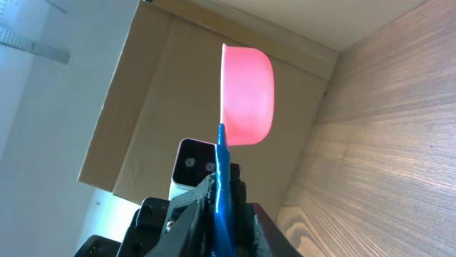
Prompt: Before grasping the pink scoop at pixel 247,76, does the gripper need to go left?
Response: No

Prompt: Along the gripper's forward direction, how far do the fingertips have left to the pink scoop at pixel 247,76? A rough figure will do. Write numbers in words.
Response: Six centimetres

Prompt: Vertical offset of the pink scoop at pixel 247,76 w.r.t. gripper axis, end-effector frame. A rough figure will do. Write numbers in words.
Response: Four centimetres up

